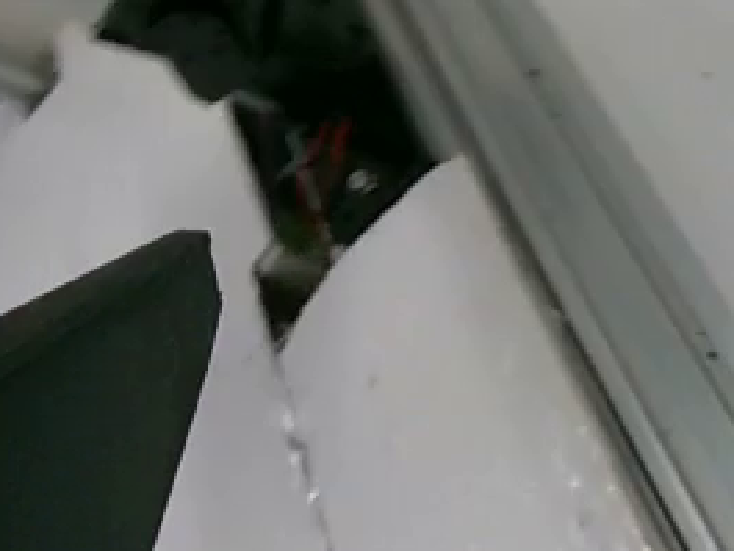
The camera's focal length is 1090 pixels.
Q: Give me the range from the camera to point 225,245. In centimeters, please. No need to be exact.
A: 64 cm.
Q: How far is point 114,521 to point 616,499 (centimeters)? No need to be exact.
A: Estimated: 30 cm.
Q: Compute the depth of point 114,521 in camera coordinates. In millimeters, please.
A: I'd estimate 129 mm.
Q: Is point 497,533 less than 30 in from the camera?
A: Yes
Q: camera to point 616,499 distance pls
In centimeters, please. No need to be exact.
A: The camera is 40 cm from point 616,499.
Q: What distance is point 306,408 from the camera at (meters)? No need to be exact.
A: Estimated at 0.55 m.
